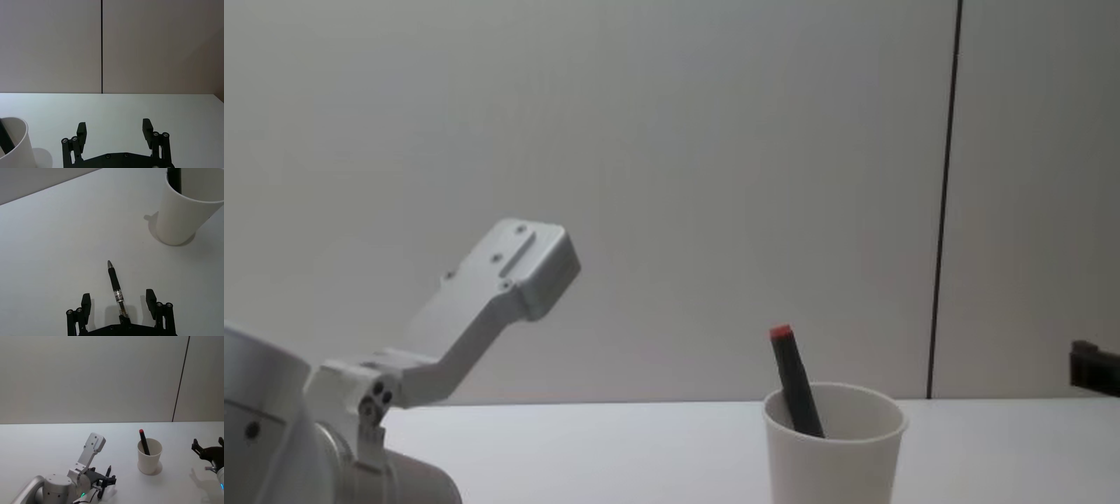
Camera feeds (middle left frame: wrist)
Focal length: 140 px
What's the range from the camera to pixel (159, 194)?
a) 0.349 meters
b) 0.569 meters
a)

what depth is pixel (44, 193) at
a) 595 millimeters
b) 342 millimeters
b)

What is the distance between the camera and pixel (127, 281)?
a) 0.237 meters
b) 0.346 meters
a)

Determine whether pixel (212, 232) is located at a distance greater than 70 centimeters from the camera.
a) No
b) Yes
a)

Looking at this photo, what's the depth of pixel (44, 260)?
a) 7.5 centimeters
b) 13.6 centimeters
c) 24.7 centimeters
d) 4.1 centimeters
c)

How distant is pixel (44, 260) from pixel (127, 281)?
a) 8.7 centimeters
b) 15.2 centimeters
b)

